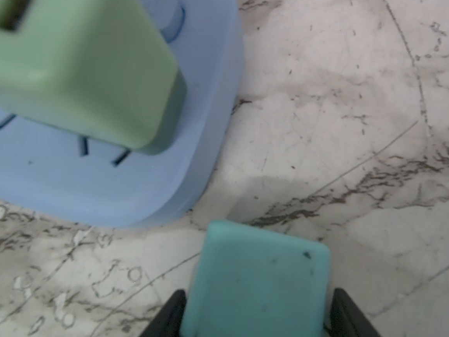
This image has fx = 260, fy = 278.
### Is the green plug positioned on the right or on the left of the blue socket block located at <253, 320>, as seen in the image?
Left

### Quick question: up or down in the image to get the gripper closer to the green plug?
Up

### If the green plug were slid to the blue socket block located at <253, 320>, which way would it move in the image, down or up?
Down

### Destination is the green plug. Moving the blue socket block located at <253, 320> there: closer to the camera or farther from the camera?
Closer

